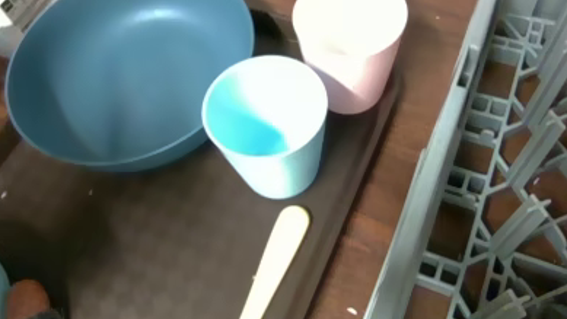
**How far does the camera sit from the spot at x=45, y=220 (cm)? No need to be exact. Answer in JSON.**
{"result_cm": 37}

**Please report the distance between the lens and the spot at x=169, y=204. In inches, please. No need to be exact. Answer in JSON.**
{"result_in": 14}

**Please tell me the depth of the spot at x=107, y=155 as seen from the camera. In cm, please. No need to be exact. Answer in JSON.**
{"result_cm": 38}

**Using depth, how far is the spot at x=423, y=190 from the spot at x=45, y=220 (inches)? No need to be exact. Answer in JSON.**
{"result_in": 11}

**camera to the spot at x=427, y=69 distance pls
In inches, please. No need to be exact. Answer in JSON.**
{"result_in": 15}

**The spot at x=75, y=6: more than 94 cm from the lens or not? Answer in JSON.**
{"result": false}

